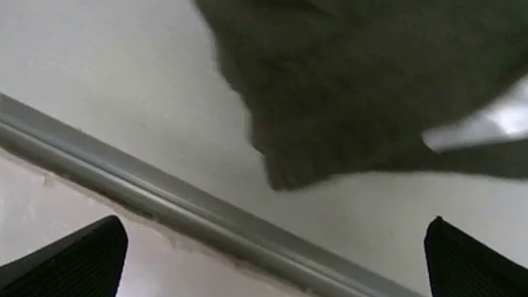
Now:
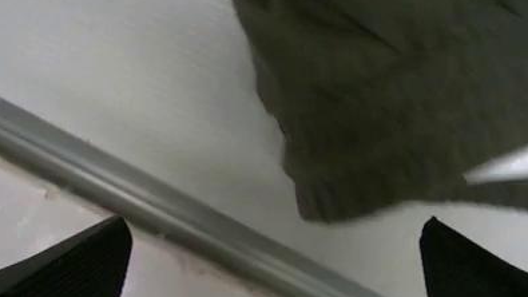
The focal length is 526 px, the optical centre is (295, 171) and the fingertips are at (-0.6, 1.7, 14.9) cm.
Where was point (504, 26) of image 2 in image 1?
out of view
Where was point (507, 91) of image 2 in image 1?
[448, 54]
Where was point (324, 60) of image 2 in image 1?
[268, 34]
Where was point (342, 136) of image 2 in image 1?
[294, 107]
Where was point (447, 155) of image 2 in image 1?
[396, 121]
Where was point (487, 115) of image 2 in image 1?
[431, 80]
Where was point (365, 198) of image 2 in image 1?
[321, 166]
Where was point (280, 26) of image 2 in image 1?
[229, 6]
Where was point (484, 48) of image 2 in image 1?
[419, 15]
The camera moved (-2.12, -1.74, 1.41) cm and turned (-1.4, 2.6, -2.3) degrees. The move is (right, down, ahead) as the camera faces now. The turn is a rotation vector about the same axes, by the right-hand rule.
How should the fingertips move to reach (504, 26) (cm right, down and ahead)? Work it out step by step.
Same point in image 1: out of view, so can't triangulate
Estimated depth ≈ 16.3 cm
Right of the camera = (x - centre x) × depth / focal length = (504 - 295) × 16.3 / 526 = 6.5 cm
Down from the camera = (y - centre y) × depth / focal length = (26 - 171) × 16.3 / 526 = -4.5 cm
From the fingertips = (right, down, depth) - fingertips = (6.5, -4.5, 16.3) - (-0.6, 1.7, 14.9) = (7.1, -6.2, 1.4) cm
Is that point where the fingertips would close? no
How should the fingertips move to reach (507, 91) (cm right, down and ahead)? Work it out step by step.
Same point in image 1: (448, 54)
Lens distortion: small
With the camera's turn undone = (448, 54) rotated by (1.4, -2.6, 2.3) degrees = (428, 48)
Parallax in x = 428 - 507 = -79 px
Pixels from centre = 428 - 295 = 133 px
Depth = (focal length × move right - pixels from centre × move ahead) / parallax = (526 × (-2.12) - 133 × 1.41) / (-79) = (-1115.12 - 187.53) / (-79) = -1302.65 / (-79) = 16.5 cm
Right of the camera = (x - centre x) × depth / focal length = (507 - 295) × 16.5 / 526 = 6.7 cm
Down from the camera = (y - centre y) × depth / focal length = (91 - 171) × 16.5 / 526 = -2.5 cm
From the fingertips = (right, down, depth) - fingertips = (6.7, -2.5, 16.5) - (-0.6, 1.7, 14.9) = (7.3, -4.2, 1.6) cm
Is that point where the fingertips would close? no
